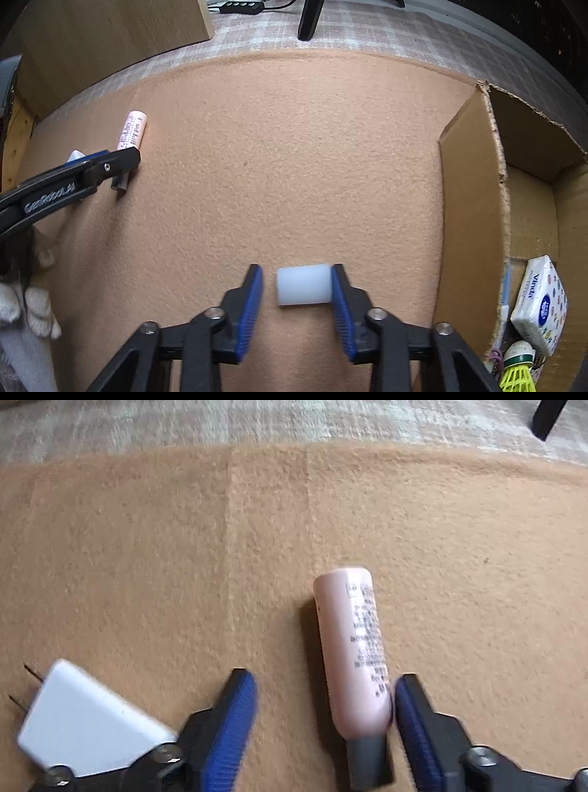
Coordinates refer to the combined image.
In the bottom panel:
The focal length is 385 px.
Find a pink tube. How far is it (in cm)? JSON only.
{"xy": [353, 652], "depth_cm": 11.6}
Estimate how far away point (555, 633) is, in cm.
15.1
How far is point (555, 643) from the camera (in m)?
0.149
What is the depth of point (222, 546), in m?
0.142
